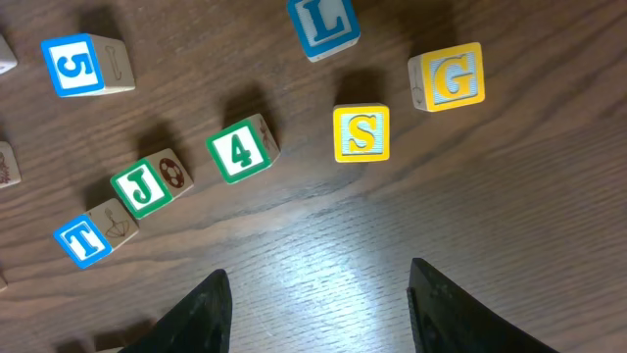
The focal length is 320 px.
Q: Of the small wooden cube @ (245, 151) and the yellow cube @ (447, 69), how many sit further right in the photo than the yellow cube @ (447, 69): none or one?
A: None
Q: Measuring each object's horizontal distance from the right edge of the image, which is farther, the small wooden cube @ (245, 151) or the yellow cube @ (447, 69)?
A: The small wooden cube
